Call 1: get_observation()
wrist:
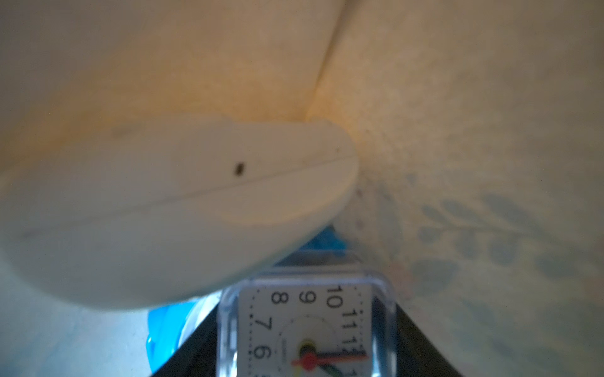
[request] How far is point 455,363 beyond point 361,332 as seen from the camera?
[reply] 0.027m.
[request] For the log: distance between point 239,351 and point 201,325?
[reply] Straight line: 0.018m.
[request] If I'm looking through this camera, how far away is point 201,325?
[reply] I'd say 0.074m.
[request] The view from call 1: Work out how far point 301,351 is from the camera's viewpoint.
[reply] I'd say 0.067m.
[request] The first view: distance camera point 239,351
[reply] 0.066m from the camera.
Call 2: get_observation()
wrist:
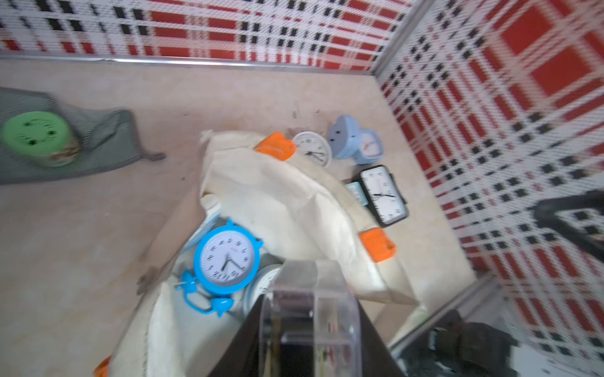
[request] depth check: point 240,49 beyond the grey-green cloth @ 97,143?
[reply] Yep.
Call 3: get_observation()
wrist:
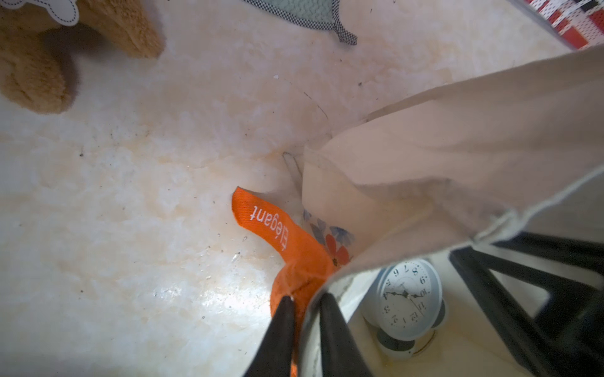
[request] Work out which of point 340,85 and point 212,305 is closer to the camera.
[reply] The nearer one is point 212,305.
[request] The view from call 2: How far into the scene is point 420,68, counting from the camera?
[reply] It's roughly 0.698m from the lens.
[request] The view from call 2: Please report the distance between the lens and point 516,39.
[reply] The camera is 0.494m from point 516,39.
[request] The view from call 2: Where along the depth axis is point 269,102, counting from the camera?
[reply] Around 0.570m.
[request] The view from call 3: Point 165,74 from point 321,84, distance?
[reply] roughly 0.193m
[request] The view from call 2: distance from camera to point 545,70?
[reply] About 0.463m from the camera.
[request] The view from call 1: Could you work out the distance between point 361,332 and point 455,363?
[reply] ~0.064m
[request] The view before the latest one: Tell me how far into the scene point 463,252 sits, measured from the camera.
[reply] The depth is 0.682m.
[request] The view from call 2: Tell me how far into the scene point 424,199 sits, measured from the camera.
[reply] Point 424,199 sits about 0.642m away.
